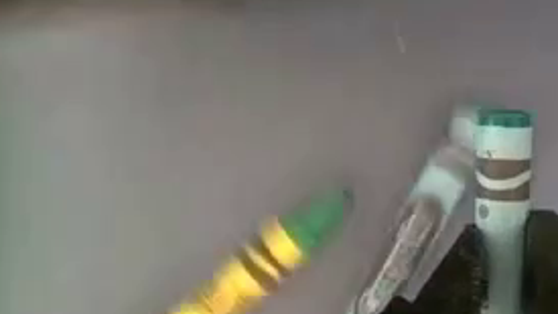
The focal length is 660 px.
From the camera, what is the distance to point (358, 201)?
0.137 m

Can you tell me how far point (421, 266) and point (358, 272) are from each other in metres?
0.013

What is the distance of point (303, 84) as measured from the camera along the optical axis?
0.456 ft

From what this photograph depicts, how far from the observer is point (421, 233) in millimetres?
132

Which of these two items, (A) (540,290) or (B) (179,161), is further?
(B) (179,161)

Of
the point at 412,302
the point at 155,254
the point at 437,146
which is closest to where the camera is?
the point at 412,302

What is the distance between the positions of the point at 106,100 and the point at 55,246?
0.115 ft

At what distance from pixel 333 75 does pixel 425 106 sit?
0.79 inches

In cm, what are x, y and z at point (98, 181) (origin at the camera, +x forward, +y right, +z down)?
(15.6, -3.9, 0.5)

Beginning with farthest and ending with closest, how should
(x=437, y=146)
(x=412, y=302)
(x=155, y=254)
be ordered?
(x=155, y=254) > (x=437, y=146) > (x=412, y=302)

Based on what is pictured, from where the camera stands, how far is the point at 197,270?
149mm

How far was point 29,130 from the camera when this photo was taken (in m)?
0.161

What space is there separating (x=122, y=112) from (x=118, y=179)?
0.015 metres

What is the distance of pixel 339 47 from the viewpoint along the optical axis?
0.446ft

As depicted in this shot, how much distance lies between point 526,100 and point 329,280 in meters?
0.055

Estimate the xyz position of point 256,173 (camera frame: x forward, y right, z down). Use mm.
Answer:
(144, -4, 3)

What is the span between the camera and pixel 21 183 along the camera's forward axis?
16.3 centimetres

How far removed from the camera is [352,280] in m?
0.138

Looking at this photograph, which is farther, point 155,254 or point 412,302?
point 155,254

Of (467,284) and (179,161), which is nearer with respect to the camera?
(467,284)

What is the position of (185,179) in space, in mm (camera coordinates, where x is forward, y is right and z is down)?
(149, -19, 5)

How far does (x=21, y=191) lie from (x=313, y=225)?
0.230 ft

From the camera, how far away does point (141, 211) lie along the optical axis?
153 mm
